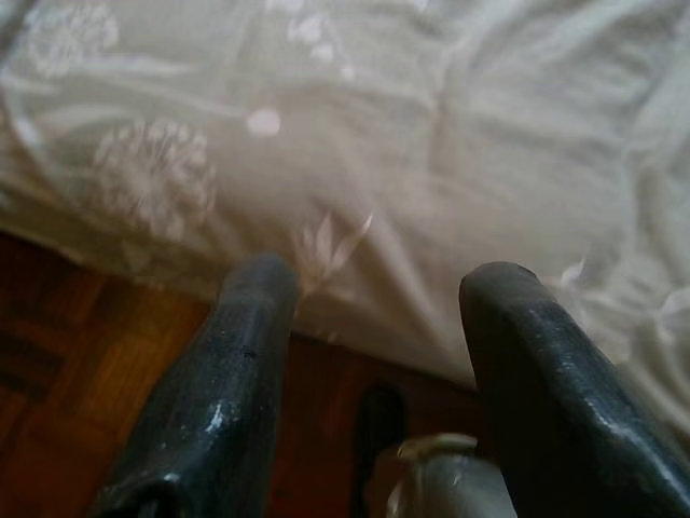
What is the direct line distance between the spot at pixel column 644, row 22 and the spot at pixel column 81, row 91 (metres)?
0.401m
Measure how far the spot at pixel column 343, row 289 and the spot at pixel column 259, row 55 are from each other. Answer in metres.
0.172m
What distance is the spot at pixel column 98, row 81 from the camera at (metres)?
0.295m
dist the spot at pixel column 145, row 76 to the spot at pixel column 415, row 200 (metres)?
0.202m
Depth of the spot at pixel column 644, row 22 from the viewer (metres)?
0.310m
Depth to the spot at pixel column 81, row 91, please. Answer in metres.
0.294m
